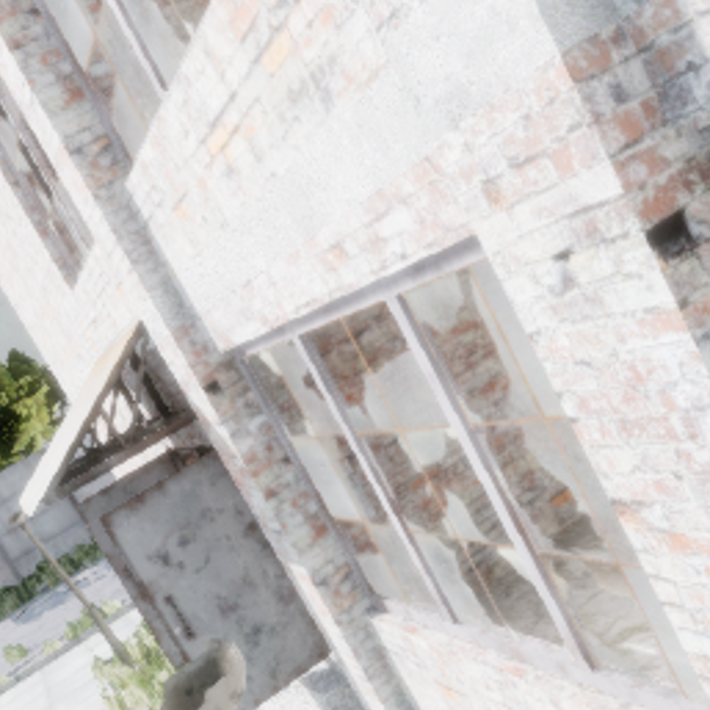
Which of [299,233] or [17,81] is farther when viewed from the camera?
[17,81]

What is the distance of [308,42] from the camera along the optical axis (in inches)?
130

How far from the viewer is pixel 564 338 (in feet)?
8.36

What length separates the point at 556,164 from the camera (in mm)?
2255

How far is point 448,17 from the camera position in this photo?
2.33m

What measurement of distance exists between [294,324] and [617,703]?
259 centimetres

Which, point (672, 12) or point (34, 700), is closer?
point (672, 12)

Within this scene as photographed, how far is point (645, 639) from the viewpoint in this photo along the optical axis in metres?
5.67

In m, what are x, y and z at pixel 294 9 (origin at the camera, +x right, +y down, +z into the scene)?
(-0.23, -1.20, 3.28)

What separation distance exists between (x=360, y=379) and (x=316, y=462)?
110 centimetres

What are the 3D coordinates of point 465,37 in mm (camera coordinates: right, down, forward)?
(261, -766, 2311)

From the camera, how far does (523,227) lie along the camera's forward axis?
247 cm

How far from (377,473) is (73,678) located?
12.8m

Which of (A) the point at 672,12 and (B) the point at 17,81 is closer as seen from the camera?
(A) the point at 672,12

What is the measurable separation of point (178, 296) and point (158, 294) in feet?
0.45

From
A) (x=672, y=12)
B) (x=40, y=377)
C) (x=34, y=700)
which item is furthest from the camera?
(x=40, y=377)

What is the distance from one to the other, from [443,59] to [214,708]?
1.94 m

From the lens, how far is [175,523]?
24.4ft

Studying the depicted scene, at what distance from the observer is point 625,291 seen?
7.42ft

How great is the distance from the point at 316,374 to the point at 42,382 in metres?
34.5

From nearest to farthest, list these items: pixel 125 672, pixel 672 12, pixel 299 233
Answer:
1. pixel 672 12
2. pixel 299 233
3. pixel 125 672

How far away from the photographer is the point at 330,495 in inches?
256

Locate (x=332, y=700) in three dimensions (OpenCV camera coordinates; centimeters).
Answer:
(-22, 319, 777)
